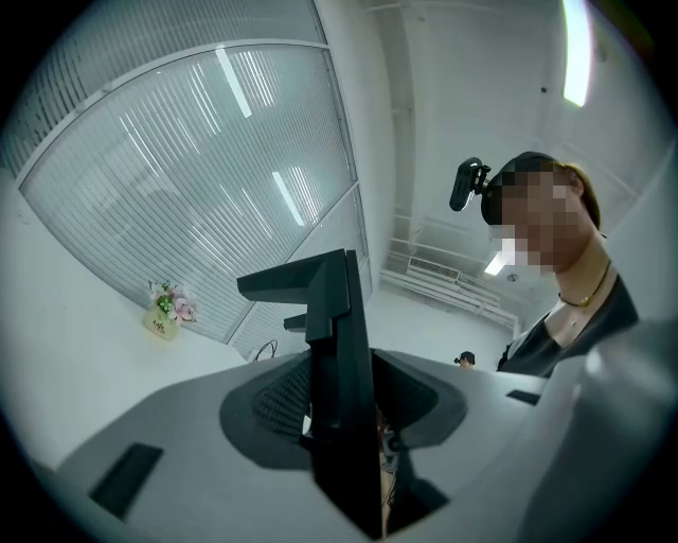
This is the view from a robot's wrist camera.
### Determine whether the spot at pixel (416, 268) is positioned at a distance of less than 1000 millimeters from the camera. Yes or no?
No

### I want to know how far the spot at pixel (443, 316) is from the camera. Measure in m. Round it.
2.67 meters

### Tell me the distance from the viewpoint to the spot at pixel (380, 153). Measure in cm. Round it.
148 centimeters

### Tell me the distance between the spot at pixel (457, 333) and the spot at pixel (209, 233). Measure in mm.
3557 millimeters

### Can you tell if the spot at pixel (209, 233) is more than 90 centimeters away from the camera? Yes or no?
No

